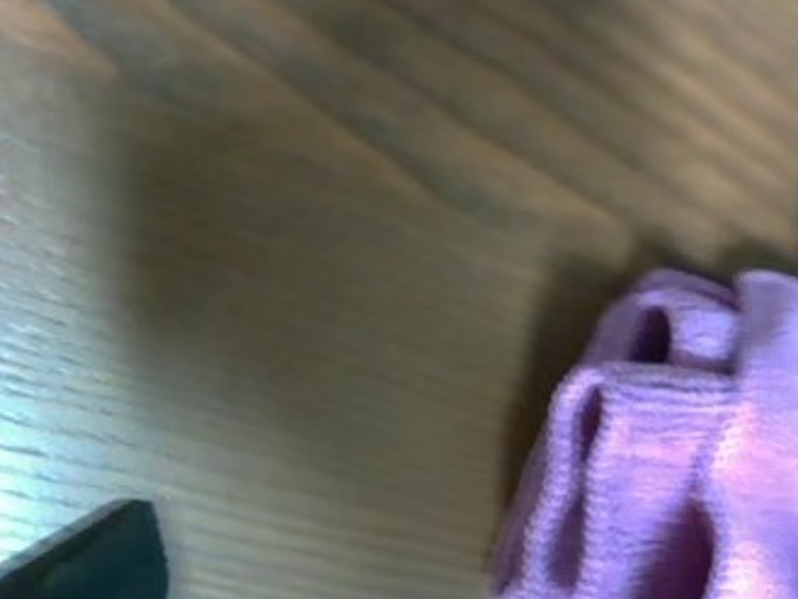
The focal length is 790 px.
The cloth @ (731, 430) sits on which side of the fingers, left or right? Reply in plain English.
Measured against the claw, the cloth @ (731, 430) lies right.

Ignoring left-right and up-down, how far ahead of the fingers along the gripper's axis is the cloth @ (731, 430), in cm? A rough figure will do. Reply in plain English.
The remaining forward travel before the fingers are even with the cloth @ (731, 430) is 8 cm.

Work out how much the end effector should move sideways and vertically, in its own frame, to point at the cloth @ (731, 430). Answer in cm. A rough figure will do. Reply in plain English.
In the gripper frame, pointing the fingers straight at the cloth @ (731, 430) calls for a shift of 6 cm right and 4 cm down.

